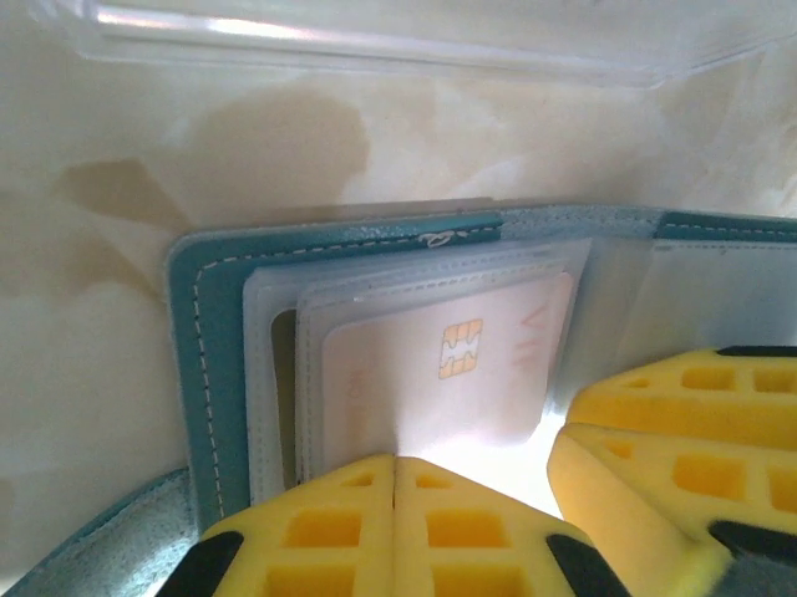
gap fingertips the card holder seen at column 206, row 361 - 44 mm.
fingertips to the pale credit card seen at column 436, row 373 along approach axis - 6 mm.
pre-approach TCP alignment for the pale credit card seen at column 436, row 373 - Right by 8 mm, up by 20 mm.
